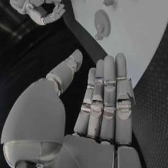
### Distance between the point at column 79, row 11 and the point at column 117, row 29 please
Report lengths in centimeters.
approx. 22.7 cm

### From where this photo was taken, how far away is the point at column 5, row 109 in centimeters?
approx. 84.1 cm

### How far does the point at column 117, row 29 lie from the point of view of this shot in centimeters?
approx. 17.3 cm

